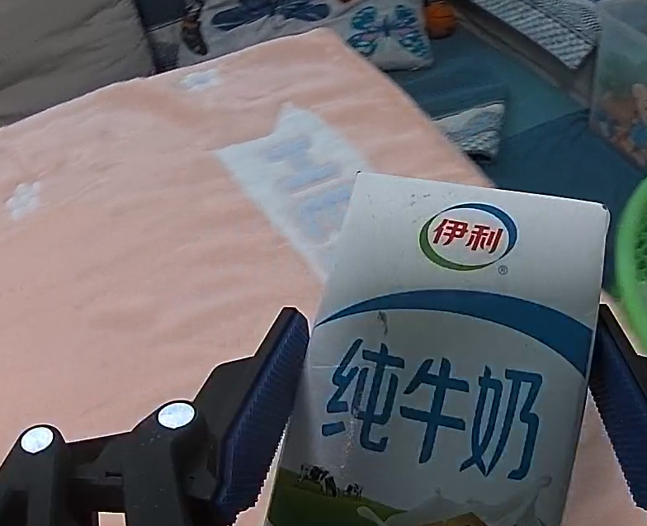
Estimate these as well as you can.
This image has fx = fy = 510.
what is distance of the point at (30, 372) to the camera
The depth is 28.4cm.
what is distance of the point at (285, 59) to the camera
The depth is 48.6cm.
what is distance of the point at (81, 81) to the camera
The depth is 96.7cm.
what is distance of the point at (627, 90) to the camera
The depth is 71.2cm.
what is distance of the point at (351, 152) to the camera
The depth is 39.1cm.
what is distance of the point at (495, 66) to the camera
The depth is 101.9cm.
